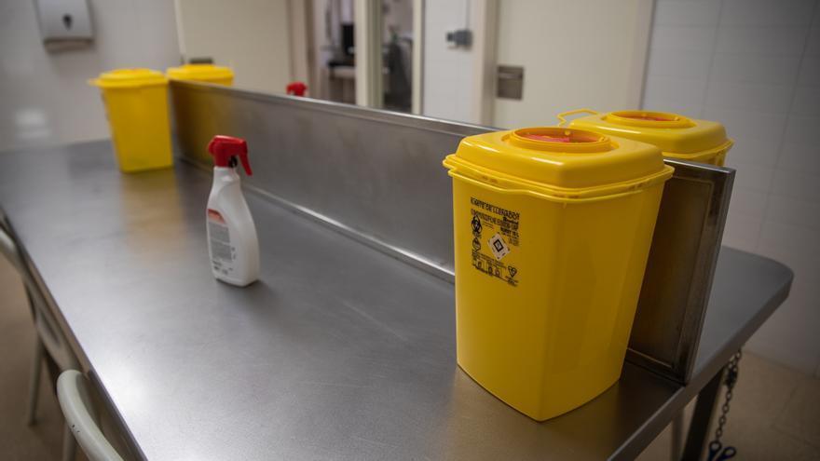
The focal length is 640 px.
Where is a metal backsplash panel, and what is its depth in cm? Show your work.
Position in the image: (417, 197)
Opposite edges: (175, 109), (706, 281)
Apparent size = √((706 − 175)² + (281 − 109)²) = 558 px
Real size ≈ 100.3 cm
Depth = focal length × real size ÷ apparent size = 640 × 100.3 ÷ 558 = 115.0 cm
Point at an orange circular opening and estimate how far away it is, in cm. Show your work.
Position in the image: (560, 140)
Opposite edges: (510, 136), (610, 142)
Apparent size = √((610 − 510)² + (142 − 136)²) = 100 px
Real size ≈ 11.8 cm
Depth = focal length × real size ÷ apparent size = 640 × 11.8 ÷ 100 = 75.5 cm
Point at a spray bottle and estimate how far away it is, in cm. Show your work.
Position in the image: (231, 217)
Opposite edges: (224, 137), (237, 284)
Apparent size = √((237 − 224)² + (284 − 137)²) = 148 px
Real size ≈ 23.9 cm
Depth = focal length × real size ÷ apparent size = 640 × 23.9 ÷ 148 = 103.4 cm
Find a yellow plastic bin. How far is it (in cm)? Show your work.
Position in the image: (550, 261)
Opposite edges: (533, 417), (567, 129)
Apparent size = √((567 − 533)² + (417 − 129)²) = 290 px
Real size ≈ 32.2 cm
Depth = focal length × real size ÷ apparent size = 640 × 32.2 ÷ 290 = 71.1 cm
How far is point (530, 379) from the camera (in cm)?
74.7
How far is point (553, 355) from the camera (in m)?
0.73
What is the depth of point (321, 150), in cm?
131.9
